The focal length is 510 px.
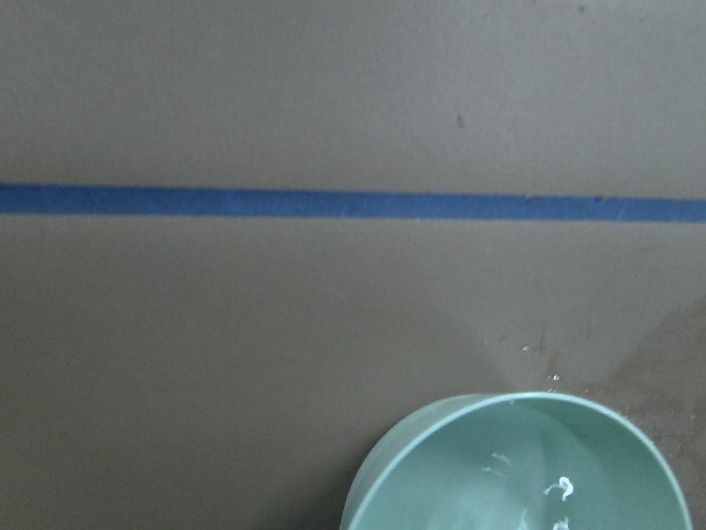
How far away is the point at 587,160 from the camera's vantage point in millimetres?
207

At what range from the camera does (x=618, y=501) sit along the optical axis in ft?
0.630

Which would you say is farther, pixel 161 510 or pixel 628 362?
pixel 628 362

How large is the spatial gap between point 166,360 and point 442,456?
0.104 meters

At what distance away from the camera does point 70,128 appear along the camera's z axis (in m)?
0.169

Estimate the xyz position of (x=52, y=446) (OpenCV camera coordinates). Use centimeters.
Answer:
(-9.8, 5.8, 16.7)

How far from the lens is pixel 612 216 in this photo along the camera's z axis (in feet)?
0.687

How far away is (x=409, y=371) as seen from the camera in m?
0.192

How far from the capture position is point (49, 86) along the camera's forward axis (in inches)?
6.59

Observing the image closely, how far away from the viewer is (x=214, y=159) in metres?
0.178

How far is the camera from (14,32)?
165 millimetres

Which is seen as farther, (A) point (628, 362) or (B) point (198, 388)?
(A) point (628, 362)

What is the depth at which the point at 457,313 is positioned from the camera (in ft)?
0.642

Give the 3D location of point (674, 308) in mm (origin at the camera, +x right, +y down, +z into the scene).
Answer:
(135, 17, 215)

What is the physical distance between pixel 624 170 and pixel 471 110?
70mm

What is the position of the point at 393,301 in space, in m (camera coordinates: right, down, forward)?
(0.015, 0.013, 0.191)

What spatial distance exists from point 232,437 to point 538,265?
13.2cm

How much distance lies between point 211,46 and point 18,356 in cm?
12.1

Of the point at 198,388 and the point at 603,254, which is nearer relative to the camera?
the point at 198,388

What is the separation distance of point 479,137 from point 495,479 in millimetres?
130

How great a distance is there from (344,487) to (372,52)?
0.159m
